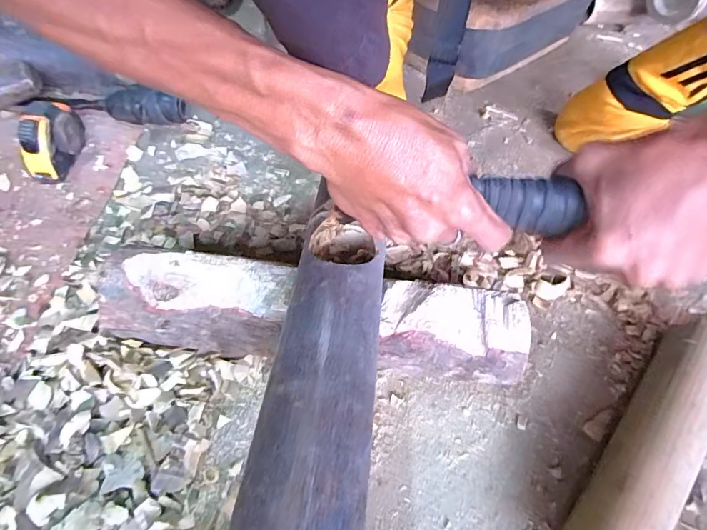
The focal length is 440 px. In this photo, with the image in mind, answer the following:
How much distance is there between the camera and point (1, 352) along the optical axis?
13.27 inches

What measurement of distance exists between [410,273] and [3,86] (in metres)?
0.464

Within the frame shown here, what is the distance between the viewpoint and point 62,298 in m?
0.364

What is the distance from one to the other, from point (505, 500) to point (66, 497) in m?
0.291

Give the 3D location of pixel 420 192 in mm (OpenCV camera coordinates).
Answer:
(36, -39, 234)

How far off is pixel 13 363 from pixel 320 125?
296 mm

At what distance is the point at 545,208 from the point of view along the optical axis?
254 millimetres

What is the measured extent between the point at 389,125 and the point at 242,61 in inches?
3.14

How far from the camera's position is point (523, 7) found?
0.511m

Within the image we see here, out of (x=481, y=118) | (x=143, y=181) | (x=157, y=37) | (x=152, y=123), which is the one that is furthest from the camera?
(x=481, y=118)

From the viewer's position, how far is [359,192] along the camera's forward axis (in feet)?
0.818

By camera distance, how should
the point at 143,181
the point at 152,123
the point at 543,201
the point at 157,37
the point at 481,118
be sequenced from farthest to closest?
the point at 481,118 → the point at 152,123 → the point at 143,181 → the point at 543,201 → the point at 157,37

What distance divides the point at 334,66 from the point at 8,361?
32.3 centimetres

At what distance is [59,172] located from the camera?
433mm

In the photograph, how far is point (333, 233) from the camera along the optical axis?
1.037 ft

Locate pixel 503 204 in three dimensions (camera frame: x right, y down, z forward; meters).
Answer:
(0.088, -0.036, 0.260)

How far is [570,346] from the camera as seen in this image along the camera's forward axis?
1.244ft

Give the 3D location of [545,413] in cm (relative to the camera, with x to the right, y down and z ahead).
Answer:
(15.0, 11.6, 34.4)

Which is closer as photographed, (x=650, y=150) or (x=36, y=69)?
(x=650, y=150)

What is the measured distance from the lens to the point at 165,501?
0.285 metres

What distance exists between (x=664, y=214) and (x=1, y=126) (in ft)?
1.979

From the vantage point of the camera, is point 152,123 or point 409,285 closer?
point 409,285

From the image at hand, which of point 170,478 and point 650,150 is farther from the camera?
point 170,478
